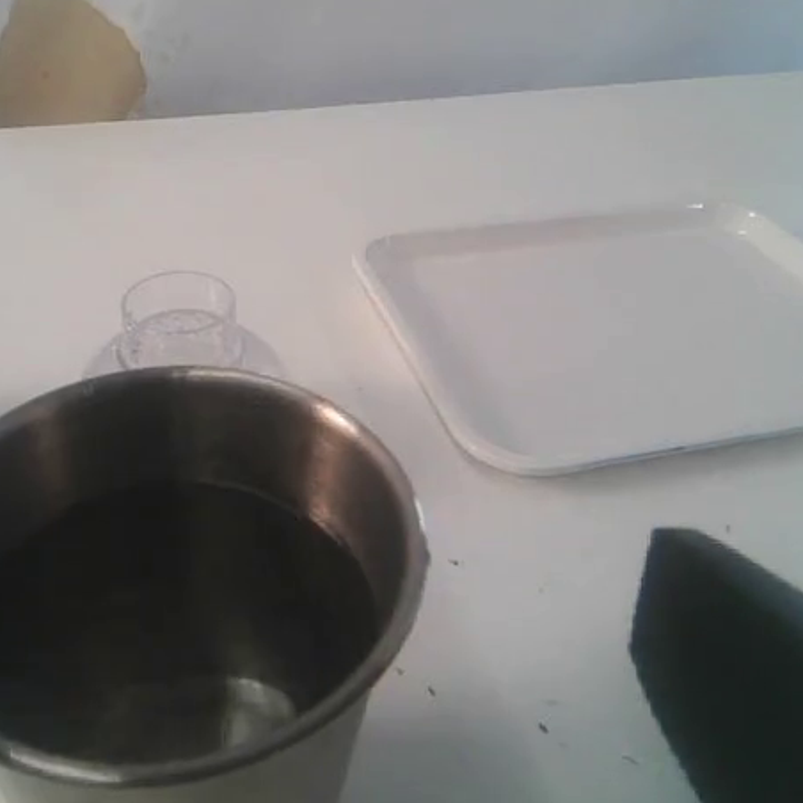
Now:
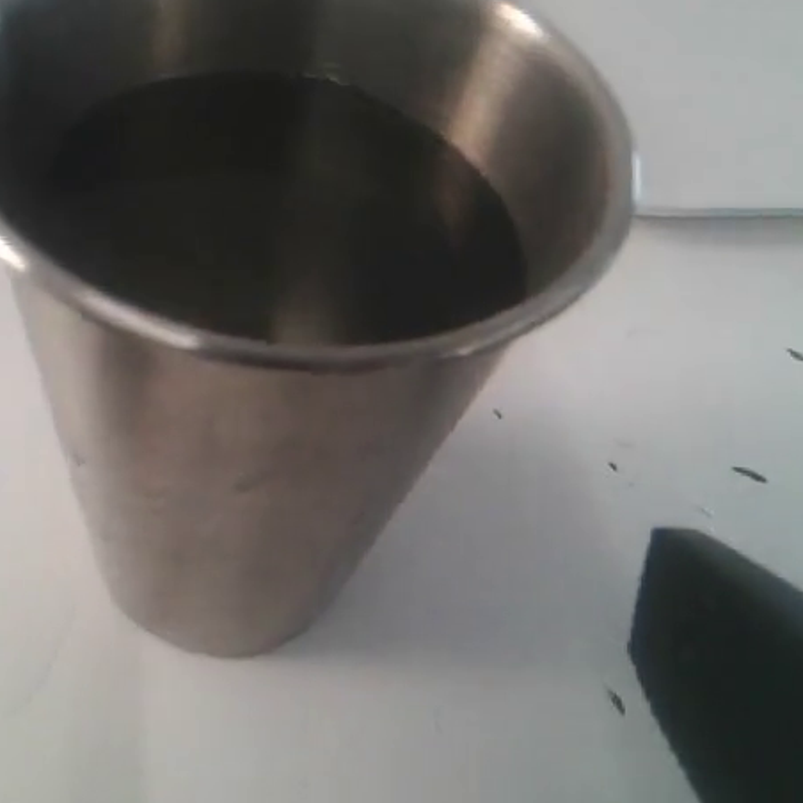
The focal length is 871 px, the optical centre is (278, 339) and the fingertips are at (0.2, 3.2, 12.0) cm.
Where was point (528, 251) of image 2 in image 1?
[375, 592]
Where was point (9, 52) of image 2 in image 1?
out of view
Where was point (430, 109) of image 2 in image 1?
[287, 489]
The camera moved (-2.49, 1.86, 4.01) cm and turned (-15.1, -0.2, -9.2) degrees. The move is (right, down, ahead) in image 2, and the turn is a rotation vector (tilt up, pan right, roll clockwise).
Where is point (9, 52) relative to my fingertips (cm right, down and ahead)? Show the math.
Same point in image 1: out of view, so can't triangulate
Depth ~ 11.3 cm
Right of the camera = (x - centre x) * depth / focal length = (9 - 278) * 11.3 / 871 = -3.5 cm
Down from the camera = (y - centre y) * depth / focal length = (52 - 339) * 11.3 / 871 = -3.7 cm
Offset = (right, down, depth) - fingertips = (-3.5, -3.7, 11.3) - (0.2, 3.2, 12.0) = (-3.7, -6.9, -0.7) cm
Is that point where the fingertips would close? no
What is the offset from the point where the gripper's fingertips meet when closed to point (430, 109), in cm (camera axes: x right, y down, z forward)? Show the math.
Same point in image 1: (287, 489)
Lens distortion: small
Without the rotation = (287, 489) rotated by (15.1, 0.2, 9.2) degrees = (284, 259)
Shift in y = 259 - 109 = 150 px
Pixels from centre = 259 - 339 = -80 px
Depth = (focal length * move down - pixels from centre * move ahead) / shift = (871 * 1.86 - (-80) * 4.01) / 150 = (1620.06 - (-320.8)) / 150 = 1940.86 / 150 = 12.9 cm
Right of the camera = (x - centre x) * depth / focal length = (430 - 278) * 12.9 / 871 = 2.3 cm
Down from the camera = (y - centre y) * depth / focal length = (109 - 339) * 12.9 / 871 = -3.4 cm
Offset = (right, down, depth) - fingertips = (2.3, -3.4, 12.9) - (0.2, 3.2, 12.0) = (2.1, -6.6, 0.9) cm
Is that point where the fingertips would close? no
